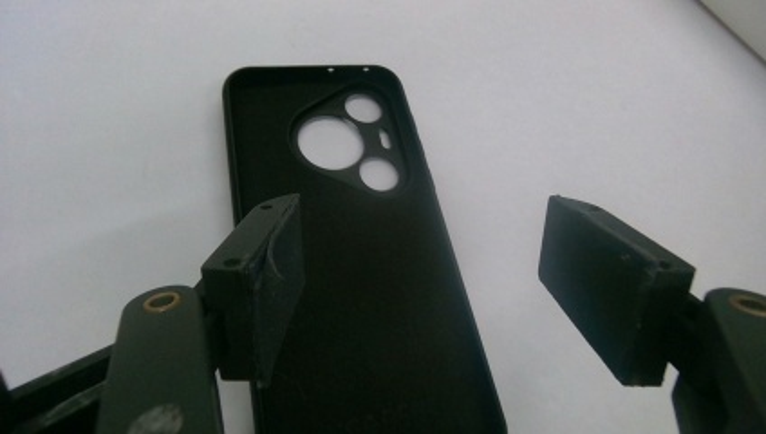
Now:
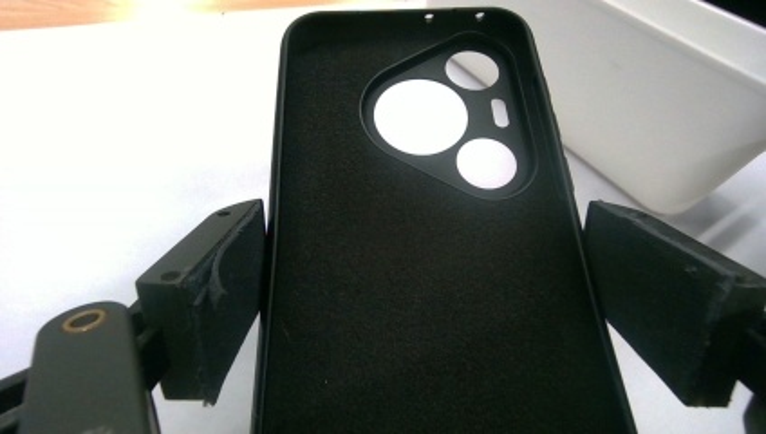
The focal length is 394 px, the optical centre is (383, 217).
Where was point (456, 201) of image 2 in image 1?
moved
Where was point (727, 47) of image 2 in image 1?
out of view
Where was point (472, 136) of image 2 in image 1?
moved
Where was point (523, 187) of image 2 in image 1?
moved
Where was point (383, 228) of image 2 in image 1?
moved
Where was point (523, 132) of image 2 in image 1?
moved
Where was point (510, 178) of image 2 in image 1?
moved
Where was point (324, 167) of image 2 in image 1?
moved
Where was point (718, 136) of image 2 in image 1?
out of view
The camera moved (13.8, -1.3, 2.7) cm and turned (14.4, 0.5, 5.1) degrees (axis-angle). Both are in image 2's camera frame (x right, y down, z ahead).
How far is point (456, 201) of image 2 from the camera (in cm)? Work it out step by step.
Same point in image 1: it moved, so can't triangulate
Depth by eye ≈ 9.9 cm
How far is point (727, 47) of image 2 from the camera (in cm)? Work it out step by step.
Same point in image 1: out of view, so can't triangulate
Depth by eye ≈ 26.1 cm
